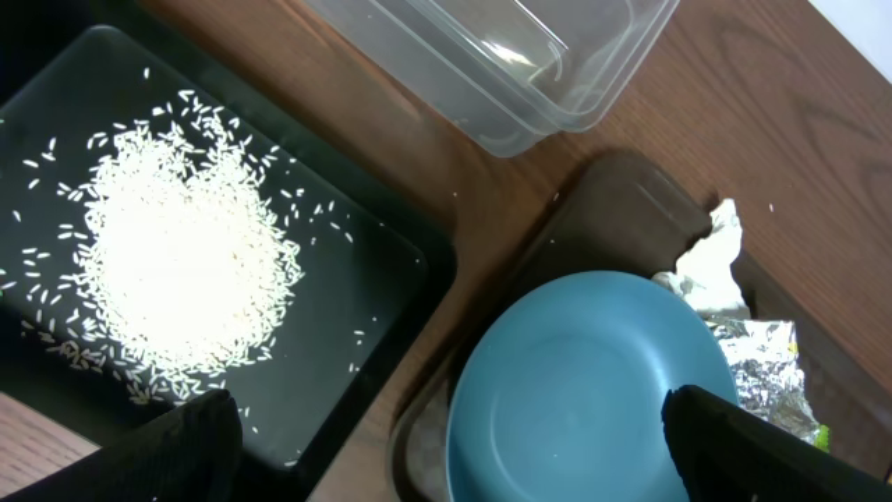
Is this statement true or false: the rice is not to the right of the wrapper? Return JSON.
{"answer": "true"}
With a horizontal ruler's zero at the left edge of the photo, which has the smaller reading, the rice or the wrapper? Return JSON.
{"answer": "the rice"}
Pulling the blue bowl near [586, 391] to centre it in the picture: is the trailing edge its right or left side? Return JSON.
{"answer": "right"}
